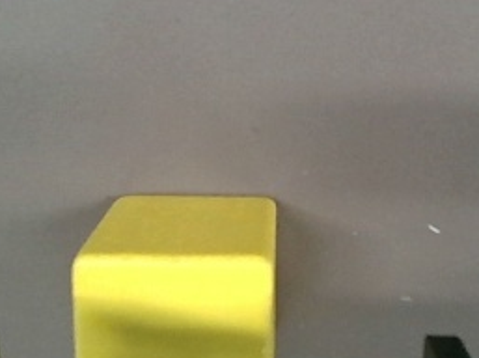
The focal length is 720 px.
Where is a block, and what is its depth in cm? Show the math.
Location: (172, 278)
Endpoints: (75, 316), (274, 316)
Size in the image = 274 - 75 = 199 px
True size ~ 5.0 cm
Distance = focal length * true size / size in the image = 720 * 5.0 / 199 = 18.1 cm
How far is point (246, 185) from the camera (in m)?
0.22
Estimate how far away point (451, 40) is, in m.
0.21
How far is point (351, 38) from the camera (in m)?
0.21
